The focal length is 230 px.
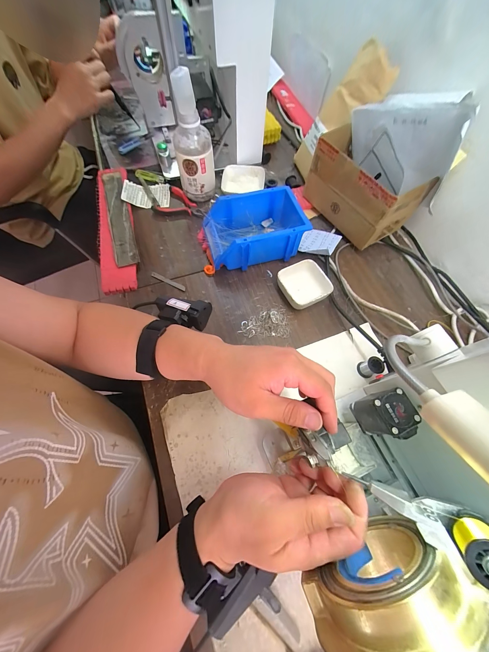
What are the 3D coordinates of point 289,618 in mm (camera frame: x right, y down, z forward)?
(51, 335, 268)

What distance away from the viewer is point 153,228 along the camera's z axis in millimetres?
513

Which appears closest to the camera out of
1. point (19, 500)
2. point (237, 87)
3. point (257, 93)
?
point (19, 500)

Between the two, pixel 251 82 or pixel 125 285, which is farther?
pixel 251 82

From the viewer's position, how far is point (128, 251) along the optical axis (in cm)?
46.1

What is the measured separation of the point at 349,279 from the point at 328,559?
1.377ft

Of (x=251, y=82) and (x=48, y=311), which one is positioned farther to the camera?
(x=251, y=82)

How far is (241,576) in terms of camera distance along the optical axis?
8.73 inches

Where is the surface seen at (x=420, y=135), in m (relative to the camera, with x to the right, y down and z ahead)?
(0.286, -0.310, 0.380)

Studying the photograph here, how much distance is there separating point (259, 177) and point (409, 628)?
0.722 metres

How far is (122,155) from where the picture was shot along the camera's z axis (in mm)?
610

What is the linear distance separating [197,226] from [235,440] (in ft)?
1.424

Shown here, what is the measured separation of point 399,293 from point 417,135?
260 mm

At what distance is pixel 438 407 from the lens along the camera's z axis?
4.54 inches

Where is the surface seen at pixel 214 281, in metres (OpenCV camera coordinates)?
(-0.058, -0.086, 0.455)

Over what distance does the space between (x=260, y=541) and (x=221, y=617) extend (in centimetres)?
11.0

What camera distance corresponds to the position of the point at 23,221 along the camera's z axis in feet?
2.019

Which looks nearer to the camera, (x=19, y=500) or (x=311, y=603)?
(x=311, y=603)

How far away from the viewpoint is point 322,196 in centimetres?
50.4

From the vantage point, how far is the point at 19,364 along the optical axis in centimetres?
23.5

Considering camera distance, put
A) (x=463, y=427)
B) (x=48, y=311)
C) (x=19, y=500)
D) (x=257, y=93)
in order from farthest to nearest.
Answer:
(x=257, y=93)
(x=48, y=311)
(x=19, y=500)
(x=463, y=427)

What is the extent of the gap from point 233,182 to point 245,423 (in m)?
0.562

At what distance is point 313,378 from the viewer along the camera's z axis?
0.219 m
